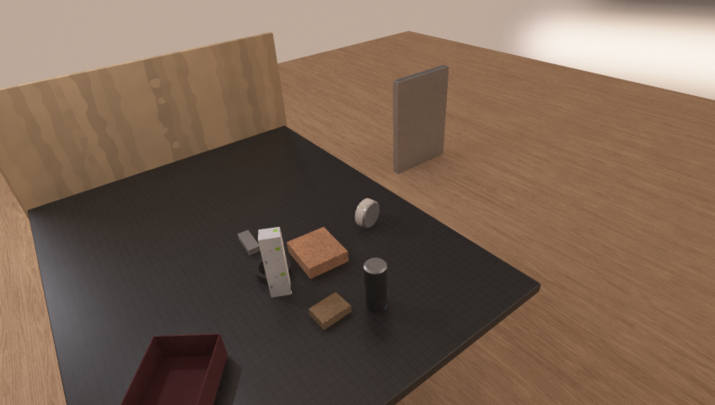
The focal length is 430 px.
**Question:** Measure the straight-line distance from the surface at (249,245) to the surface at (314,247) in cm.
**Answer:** 20

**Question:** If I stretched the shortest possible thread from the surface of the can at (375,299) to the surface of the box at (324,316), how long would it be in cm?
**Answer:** 4

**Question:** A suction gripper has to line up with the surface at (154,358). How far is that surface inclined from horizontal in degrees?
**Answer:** 90

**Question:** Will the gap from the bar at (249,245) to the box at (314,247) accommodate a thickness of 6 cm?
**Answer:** yes

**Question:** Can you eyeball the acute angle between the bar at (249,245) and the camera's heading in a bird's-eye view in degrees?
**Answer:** 31

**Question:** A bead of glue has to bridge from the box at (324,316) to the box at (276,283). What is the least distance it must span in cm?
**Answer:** 9

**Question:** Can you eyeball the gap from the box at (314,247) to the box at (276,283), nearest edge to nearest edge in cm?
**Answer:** 5

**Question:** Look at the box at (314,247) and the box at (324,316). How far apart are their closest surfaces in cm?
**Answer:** 10

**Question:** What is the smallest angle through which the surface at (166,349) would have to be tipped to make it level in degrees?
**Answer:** 90

